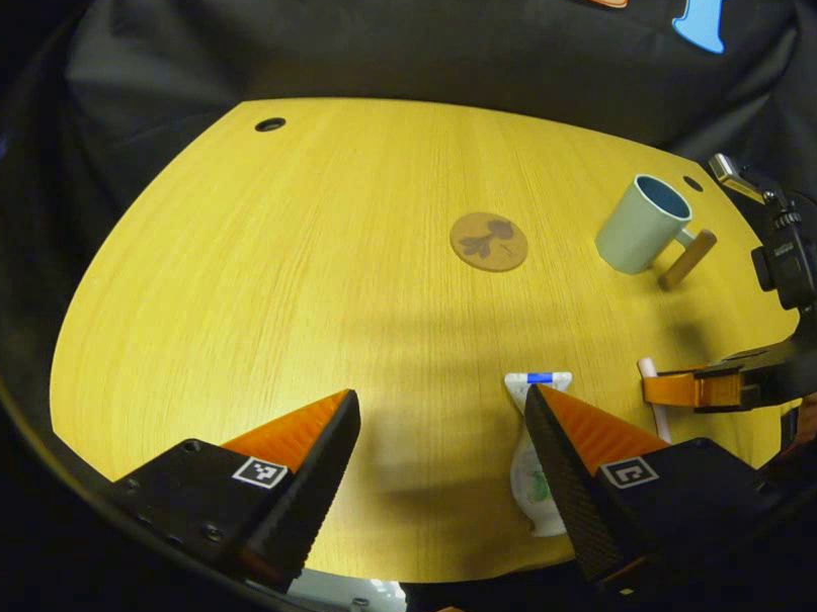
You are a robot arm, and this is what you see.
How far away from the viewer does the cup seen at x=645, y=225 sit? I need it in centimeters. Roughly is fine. 26 cm.
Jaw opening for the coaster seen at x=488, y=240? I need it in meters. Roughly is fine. 0.08 m.
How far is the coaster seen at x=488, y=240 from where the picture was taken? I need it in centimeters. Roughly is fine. 31 cm.
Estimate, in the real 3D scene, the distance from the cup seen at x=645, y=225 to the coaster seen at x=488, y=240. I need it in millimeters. 156 mm.
